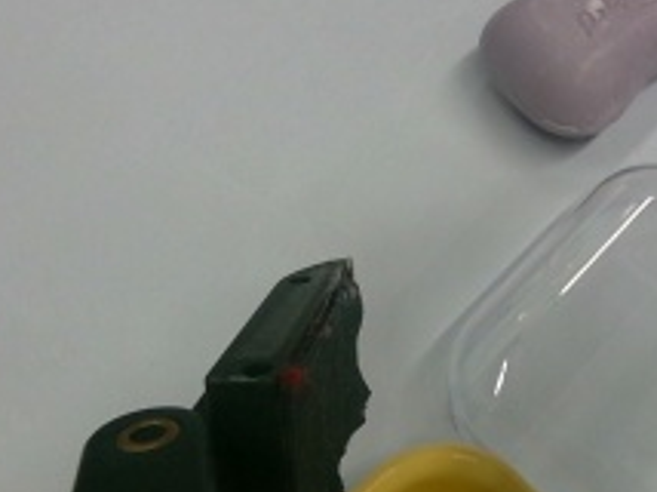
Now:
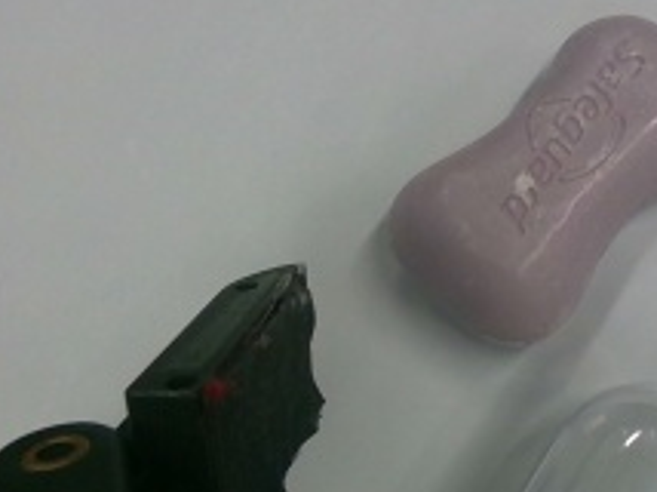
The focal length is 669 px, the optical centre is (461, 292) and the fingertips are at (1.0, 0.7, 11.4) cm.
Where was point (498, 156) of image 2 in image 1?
out of view
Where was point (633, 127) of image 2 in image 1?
out of view
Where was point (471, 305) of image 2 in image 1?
[539, 89]
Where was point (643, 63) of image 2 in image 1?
out of view
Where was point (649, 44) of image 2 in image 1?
out of view
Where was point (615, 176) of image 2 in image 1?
out of view
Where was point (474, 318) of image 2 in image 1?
[540, 100]
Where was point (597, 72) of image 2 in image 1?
out of view
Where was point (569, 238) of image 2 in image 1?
[626, 48]
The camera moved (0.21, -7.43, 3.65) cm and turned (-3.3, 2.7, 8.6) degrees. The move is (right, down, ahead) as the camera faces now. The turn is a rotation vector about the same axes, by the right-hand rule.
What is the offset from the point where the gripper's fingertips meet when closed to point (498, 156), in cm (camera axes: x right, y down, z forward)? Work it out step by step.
Match in image 1: out of view, so can't triangulate
Estimated depth ≈ 15.6 cm
Right of the camera = (x - centre x) * depth / focal length = (498 - 461) * 15.6 / 669 = 0.9 cm
Down from the camera = (y - centre y) * depth / focal length = (156 - 292) * 15.6 / 669 = -3.2 cm
From the fingertips = (right, down, depth) - fingertips = (0.9, -3.2, 15.6) - (1.0, 0.7, 11.4) = (-0.1, -3.9, 4.2) cm
Between the fingers? no
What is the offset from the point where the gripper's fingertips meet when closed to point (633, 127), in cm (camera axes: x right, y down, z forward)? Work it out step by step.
Match in image 1: out of view, so can't triangulate
Estimated depth ≈ 15.8 cm
Right of the camera = (x - centre x) * depth / focal length = (633 - 461) * 15.8 / 669 = 4.1 cm
Down from the camera = (y - centre y) * depth / focal length = (127 - 292) * 15.8 / 669 = -3.9 cm
From the fingertips = (right, down, depth) - fingertips = (4.1, -3.9, 15.8) - (1.0, 0.7, 11.4) = (3.1, -4.6, 4.4) cm
Between the fingers? no
